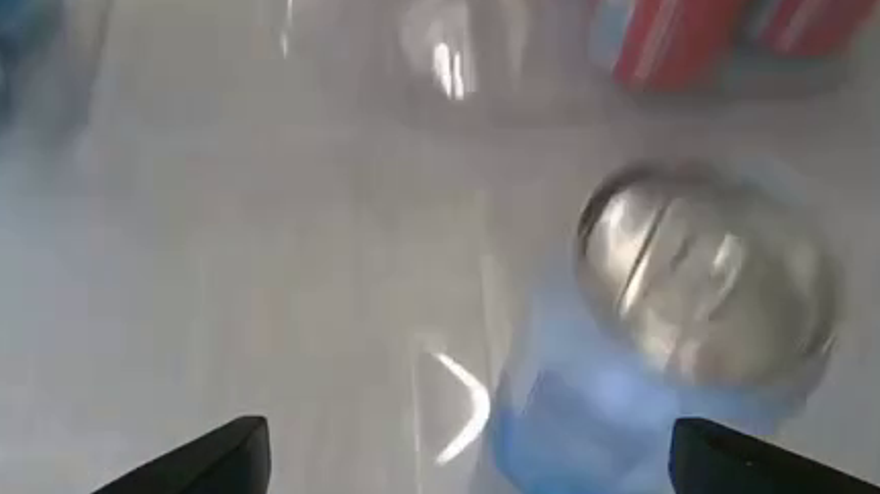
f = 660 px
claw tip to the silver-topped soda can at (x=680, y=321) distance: 5.4 centimeters
